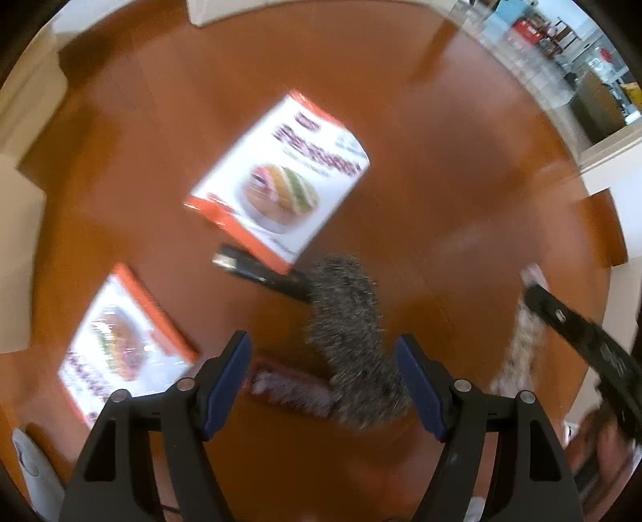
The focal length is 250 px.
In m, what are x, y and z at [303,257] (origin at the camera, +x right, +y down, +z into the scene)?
(-0.012, -0.010, 0.182)

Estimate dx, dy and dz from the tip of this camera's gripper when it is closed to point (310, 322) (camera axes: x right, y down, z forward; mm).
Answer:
(-6, 3, 47)

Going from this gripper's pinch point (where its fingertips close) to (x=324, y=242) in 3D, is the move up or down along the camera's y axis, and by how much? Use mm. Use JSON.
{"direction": "up", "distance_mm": 56}

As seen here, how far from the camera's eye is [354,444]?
168 mm

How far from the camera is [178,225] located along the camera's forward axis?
0.172m

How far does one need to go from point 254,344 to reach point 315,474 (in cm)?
12.9

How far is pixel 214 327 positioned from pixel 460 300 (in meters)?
0.213

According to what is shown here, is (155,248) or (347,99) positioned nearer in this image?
(155,248)

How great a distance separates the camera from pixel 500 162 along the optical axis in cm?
25.5

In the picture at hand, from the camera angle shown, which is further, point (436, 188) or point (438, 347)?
point (436, 188)

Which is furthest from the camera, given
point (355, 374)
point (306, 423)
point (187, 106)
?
point (187, 106)

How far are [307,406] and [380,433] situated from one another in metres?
0.084

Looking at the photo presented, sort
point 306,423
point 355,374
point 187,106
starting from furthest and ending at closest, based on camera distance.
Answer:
1. point 187,106
2. point 306,423
3. point 355,374

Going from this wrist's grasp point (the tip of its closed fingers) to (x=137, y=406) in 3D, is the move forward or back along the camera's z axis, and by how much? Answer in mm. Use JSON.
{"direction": "back", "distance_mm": 76}

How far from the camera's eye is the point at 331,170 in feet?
0.617

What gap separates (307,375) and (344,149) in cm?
18.2

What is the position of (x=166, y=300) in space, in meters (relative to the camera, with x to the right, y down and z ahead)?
(-0.117, 0.023, 0.162)

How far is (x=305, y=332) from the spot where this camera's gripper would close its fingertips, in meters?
0.048

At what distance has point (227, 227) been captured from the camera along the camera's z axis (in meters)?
0.167

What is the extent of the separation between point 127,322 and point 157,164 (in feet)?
0.465

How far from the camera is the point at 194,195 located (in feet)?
0.527

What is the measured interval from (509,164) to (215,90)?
40.6cm

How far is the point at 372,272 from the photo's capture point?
0.631 ft

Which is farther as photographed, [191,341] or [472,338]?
[472,338]

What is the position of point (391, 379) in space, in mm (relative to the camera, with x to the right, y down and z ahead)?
(48, 73, 150)

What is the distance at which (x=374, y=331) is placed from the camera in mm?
160

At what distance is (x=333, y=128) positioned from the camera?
19.7 cm
